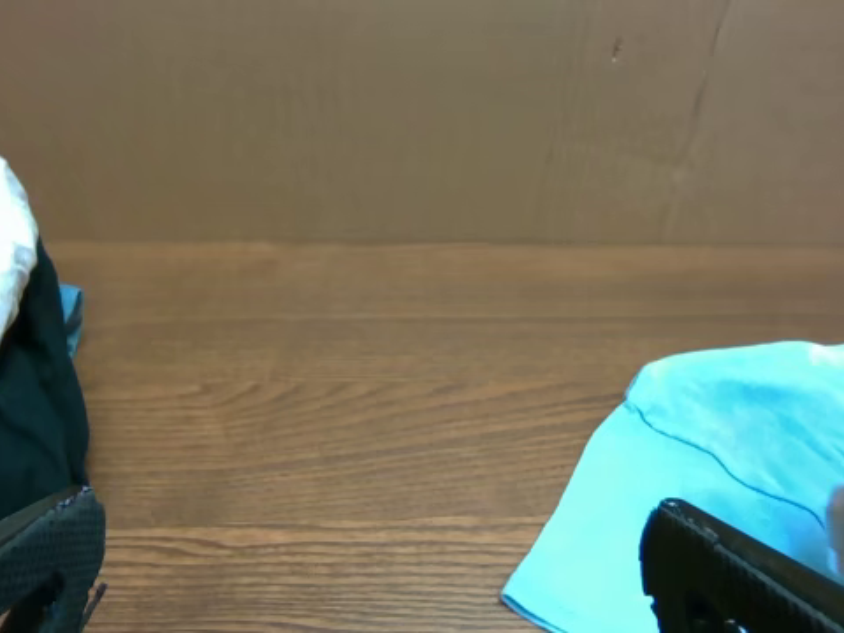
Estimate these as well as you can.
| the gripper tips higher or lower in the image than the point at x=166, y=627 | higher |
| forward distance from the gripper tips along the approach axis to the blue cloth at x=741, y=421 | 0.22 metres |
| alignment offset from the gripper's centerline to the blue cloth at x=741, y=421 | right: 0.23 metres, then down: 0.14 metres |
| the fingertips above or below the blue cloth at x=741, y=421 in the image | below |
